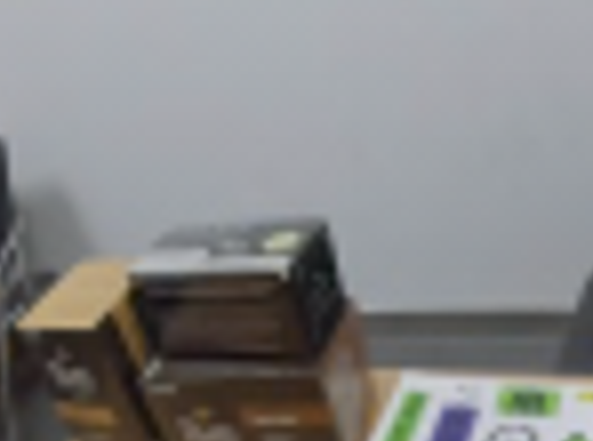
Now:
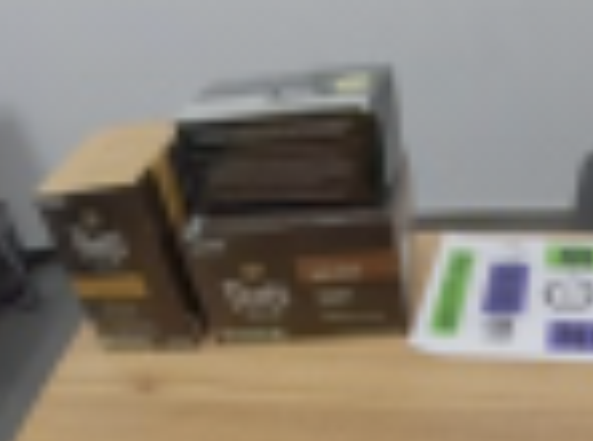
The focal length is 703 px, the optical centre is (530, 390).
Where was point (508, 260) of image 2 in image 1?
[460, 403]
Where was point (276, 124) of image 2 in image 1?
[210, 282]
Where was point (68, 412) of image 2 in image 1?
out of view
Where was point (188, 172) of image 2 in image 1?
[147, 316]
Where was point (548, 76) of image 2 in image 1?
[582, 176]
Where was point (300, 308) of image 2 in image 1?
out of view
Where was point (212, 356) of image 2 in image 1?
out of view
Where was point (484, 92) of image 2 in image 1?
[519, 191]
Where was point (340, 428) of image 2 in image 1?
out of view
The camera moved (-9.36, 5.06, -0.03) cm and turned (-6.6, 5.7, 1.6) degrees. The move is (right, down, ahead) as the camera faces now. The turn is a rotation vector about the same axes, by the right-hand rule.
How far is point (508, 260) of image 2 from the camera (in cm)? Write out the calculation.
Match in image 1: (460, 403)
Lens distortion: small
Without the rotation = (460, 403) rotated by (6.6, -5.7, -1.6) degrees = (387, 324)
Parallax in x = 387 - 508 = -121 px
Pixels from centre = 387 - 530 = -143 px
Depth = (focal length × move right - pixels from centre × move ahead) / parallax = (703 × (-9.36) - (-143) × (-0.03)) / (-121) = (-6580.08 - 4.29) / (-121) = -6584.37 / (-121) = 54.4 cm
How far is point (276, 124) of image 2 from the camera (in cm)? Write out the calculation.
Match in image 1: (210, 282)
Lens distortion: too large to triangulate
Estimated depth ≈ 37.8 cm
